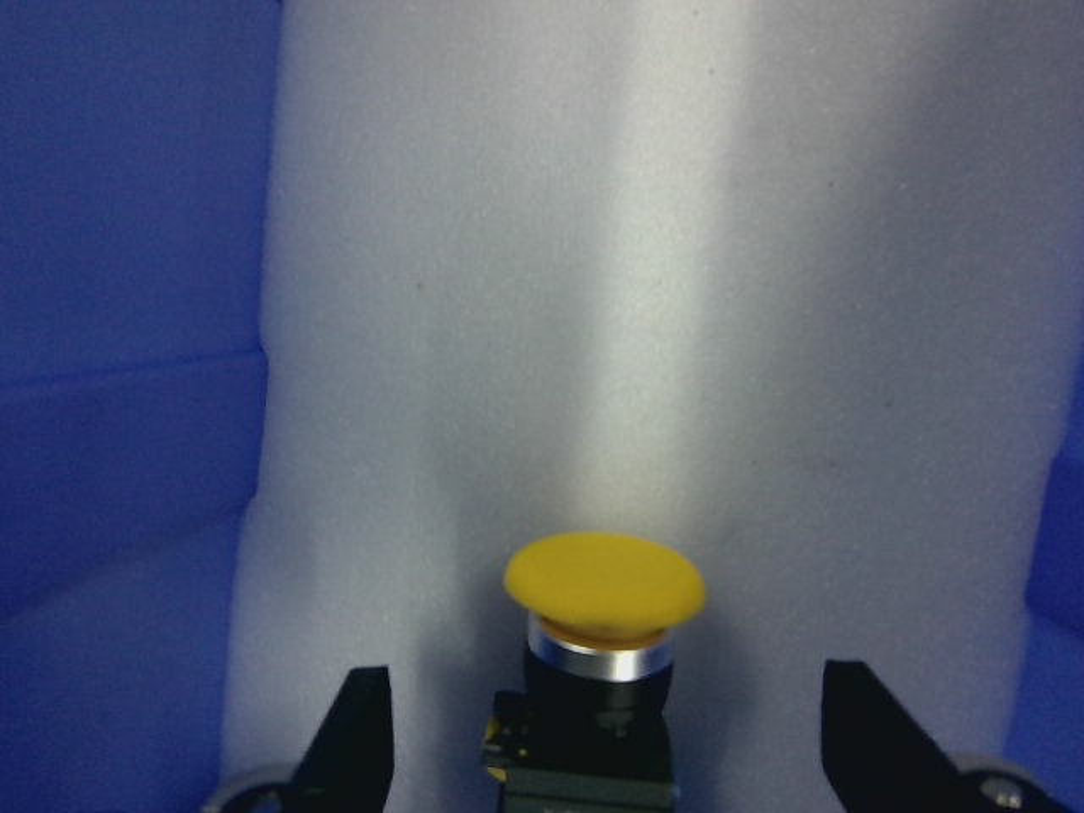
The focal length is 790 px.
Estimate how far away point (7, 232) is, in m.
0.098
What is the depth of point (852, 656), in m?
0.175
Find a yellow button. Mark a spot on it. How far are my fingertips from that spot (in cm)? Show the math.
Where the fingertips would meet: pixel (603, 690), depth ≈ 16.0 cm
Yellow button: pixel (615, 588), depth ≈ 15.7 cm
Ahead = object depth - fingertip depth = 15.7 - 16.0 = -0.3 cm
Right of the fingertips ≈ 0.2 cm
Down from the fingertips ≈ -2.1 cm
Straight-line distance = √(ahead² + right² + down²) = √((-0.3)² + 0.2² + (-2.1)²) = 2.1 cm
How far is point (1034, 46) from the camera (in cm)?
15.9
